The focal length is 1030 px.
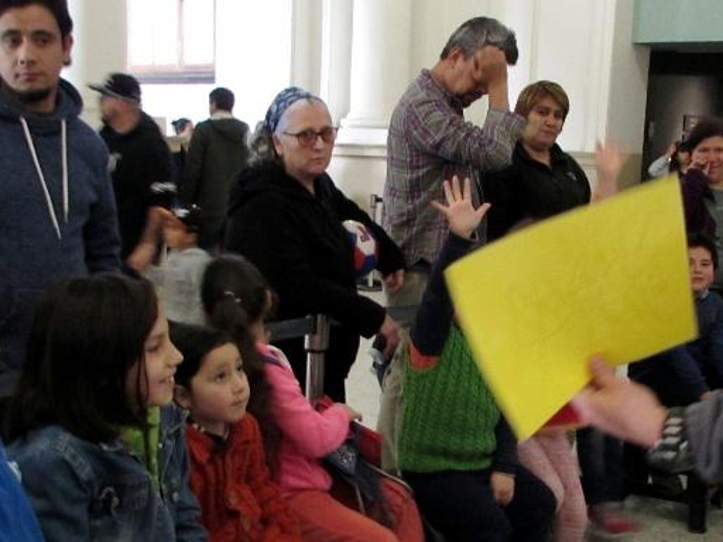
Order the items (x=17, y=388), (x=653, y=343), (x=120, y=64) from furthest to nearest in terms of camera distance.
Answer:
(x=120, y=64) > (x=17, y=388) > (x=653, y=343)

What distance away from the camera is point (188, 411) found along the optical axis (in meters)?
2.09

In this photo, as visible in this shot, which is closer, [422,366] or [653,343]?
[653,343]

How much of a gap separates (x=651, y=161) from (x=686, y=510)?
18.3 feet

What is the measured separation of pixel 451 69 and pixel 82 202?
4.25ft

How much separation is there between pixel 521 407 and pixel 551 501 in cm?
164

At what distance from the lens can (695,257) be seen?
11.8 feet

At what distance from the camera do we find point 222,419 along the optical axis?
210 cm

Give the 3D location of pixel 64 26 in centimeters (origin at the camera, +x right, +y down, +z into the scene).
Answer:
(-72, -59, 255)

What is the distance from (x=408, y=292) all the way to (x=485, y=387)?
28.0 inches

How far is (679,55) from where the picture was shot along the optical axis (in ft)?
28.8

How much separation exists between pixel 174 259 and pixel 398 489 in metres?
0.77

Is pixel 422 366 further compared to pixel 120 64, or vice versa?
pixel 120 64

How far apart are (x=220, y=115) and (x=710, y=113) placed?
479 centimetres

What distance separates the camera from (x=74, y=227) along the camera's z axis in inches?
99.1

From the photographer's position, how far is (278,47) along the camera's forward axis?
9.63 meters

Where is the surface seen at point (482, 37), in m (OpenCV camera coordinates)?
(0.38, -0.72, 3.22)

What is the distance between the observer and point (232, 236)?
111 inches

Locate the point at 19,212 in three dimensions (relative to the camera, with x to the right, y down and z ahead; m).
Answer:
(-0.78, -0.13, 2.38)

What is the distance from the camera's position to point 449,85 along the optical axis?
10.8ft

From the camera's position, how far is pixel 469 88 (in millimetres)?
3277

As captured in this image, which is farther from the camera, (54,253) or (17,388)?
(54,253)

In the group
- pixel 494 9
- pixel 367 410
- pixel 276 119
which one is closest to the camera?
pixel 276 119
